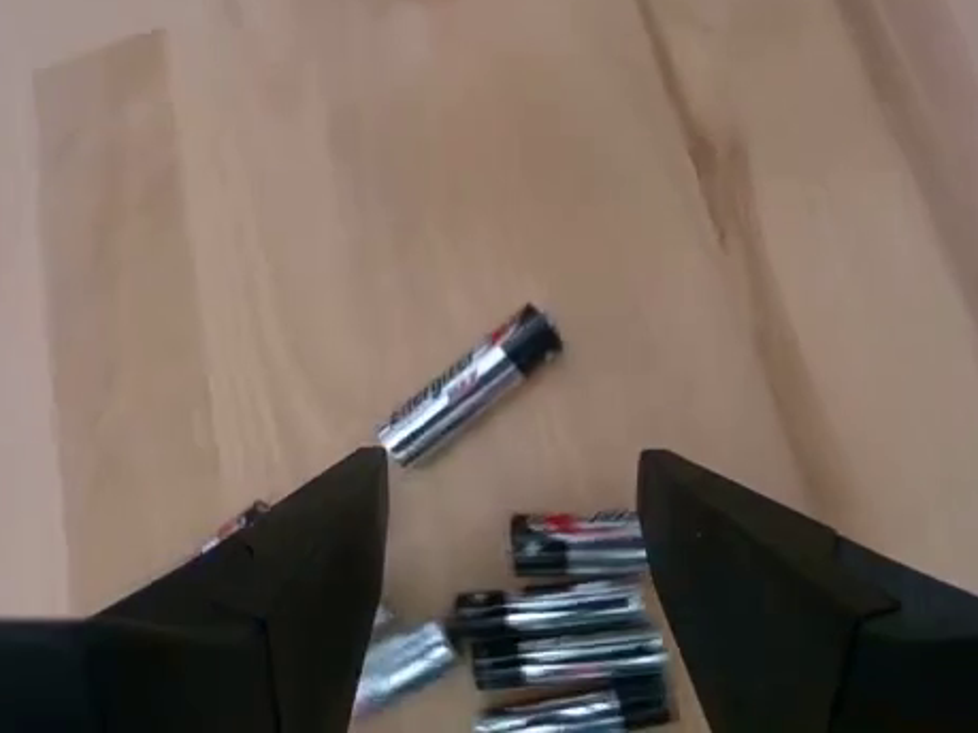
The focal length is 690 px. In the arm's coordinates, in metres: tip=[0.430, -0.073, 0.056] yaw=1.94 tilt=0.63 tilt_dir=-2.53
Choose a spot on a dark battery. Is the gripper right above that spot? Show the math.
Dark battery: pixel (593, 606)
Where the gripper would land: (550, 498)
Offset right in the image ≈ 0.009 m
Offset up in the image ≈ -0.024 m
Image right, in the arm's axes = (cos(yaw), sin(yaw)) = (cos(1.94), sin(1.94)) = (-0.361, 0.933)
Image up, in the arm's axes = (-sin(yaw), cos(yaw)) = (-0.933, -0.361)
Move = offset right × image right + offset up × image up = 0.009 × (-0.361, 0.933) + (-0.024) × (-0.933, -0.361) = (0.019, 0.017) m
Target = tip + move = (0.430, -0.073) + (0.019, 0.017) = (0.449, -0.056) m
Length of the move = √(0.019² + 0.017²) = 0.025 m
Lined up (within 0.02 m)? 0.025 ≥ 0.02, so no
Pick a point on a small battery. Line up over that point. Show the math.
Small battery: pixel (408, 659)
Where the gripper would land: (550, 498)
Offset right in the image ≈ -0.033 m
Offset up in the image ≈ -0.035 m
Image right, in the arm's axes = (cos(yaw), sin(yaw)) = (cos(1.94), sin(1.94)) = (-0.361, 0.933)
Image up, in the arm's axes = (-sin(yaw), cos(yaw)) = (-0.933, -0.361)
Move = offset right × image right + offset up × image up = -0.033 × (-0.361, 0.933) + (-0.035) × (-0.933, -0.361) = (0.045, -0.018) m
Target = tip + move = (0.430, -0.073) + (0.045, -0.018) = (0.475, -0.091) m
Length of the move = √(0.045² + (-0.018)²) = 0.048 m
Lined up already (within 0.02 m)? 0.048 ≥ 0.02, so no
